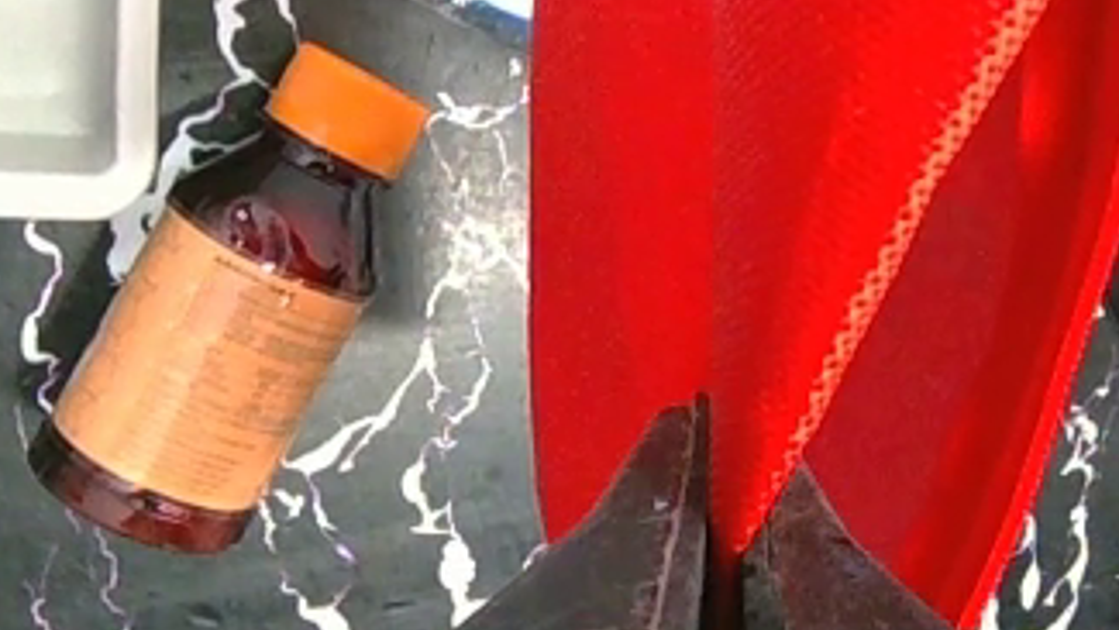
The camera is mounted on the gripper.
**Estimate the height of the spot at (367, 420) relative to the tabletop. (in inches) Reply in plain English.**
It's 0.0 in up.

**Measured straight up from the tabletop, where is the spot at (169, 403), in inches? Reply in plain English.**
It's 1.7 in up.

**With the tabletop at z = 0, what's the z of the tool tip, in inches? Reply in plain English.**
The tips are 6.9 in up.

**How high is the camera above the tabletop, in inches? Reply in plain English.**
It's 11.8 in up.

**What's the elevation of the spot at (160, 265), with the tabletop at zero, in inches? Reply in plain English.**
It's 1.3 in up.

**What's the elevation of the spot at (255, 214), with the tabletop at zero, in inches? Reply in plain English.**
Its height is 1.5 in.

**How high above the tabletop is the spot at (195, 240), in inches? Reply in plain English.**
It's 1.5 in up.

